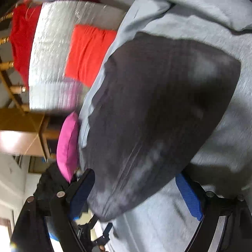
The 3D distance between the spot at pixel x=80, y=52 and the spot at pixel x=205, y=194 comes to 823 millimetres.
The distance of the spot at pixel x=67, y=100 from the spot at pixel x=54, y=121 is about 240 millimetres.
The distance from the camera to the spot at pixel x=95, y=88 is 545 millimetres.
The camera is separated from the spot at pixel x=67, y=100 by 958 millimetres.
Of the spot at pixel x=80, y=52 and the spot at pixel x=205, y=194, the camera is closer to the spot at pixel x=205, y=194.
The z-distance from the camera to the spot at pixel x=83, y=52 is 596 millimetres.
